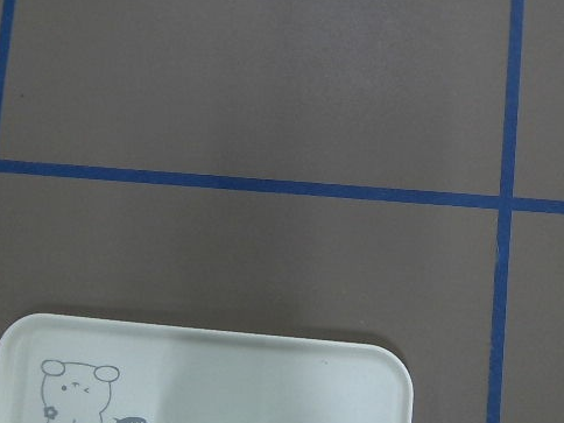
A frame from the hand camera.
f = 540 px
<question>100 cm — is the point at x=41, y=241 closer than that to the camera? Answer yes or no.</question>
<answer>yes</answer>
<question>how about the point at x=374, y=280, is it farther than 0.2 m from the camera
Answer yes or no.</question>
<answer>yes</answer>
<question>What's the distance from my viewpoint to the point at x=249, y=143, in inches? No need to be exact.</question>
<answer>17</answer>
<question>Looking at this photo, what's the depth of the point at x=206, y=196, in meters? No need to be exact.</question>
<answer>0.42</answer>
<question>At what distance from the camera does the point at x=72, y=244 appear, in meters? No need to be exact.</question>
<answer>0.43</answer>
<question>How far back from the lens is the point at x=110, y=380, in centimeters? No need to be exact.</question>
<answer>41</answer>
